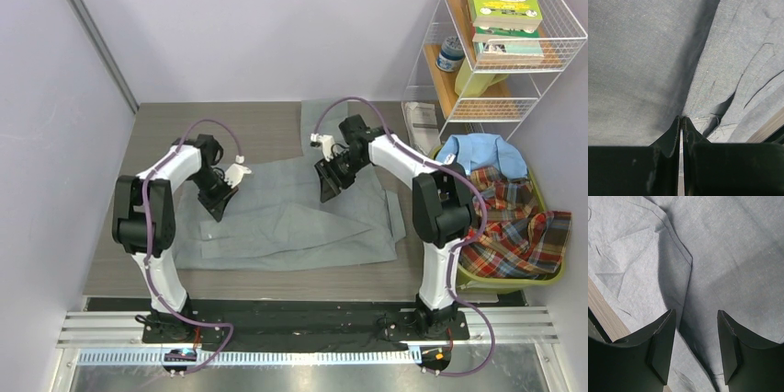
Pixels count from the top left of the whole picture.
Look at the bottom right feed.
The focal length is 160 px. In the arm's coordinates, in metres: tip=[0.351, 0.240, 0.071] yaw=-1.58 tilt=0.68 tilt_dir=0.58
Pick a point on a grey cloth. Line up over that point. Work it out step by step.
Grey cloth: pixel (751, 257)
Going straight down, the gripper lands at: (714, 296)
Offset right in the picture ≈ 0.038 m
Offset up in the picture ≈ 0.048 m
Picture right, in the arm's axes = (cos(yaw), sin(yaw)) = (cos(-1.58), sin(-1.58)) = (-0.009, -1.000)
Picture up, in the arm's axes = (-sin(yaw), cos(yaw)) = (1.000, -0.009)
Move = offset right · picture right + offset up · picture up = 0.038 · (-0.009, -1.000) + 0.048 · (1.000, -0.009) = (0.048, -0.038) m
New position = tip + move = (0.351, 0.240) + (0.048, -0.038) = (0.399, 0.202) m
Length of the move = √(0.048² + (-0.038)²) = 0.061 m
Already lined up (within 0.02 m)? 0.061 ≥ 0.02, so no
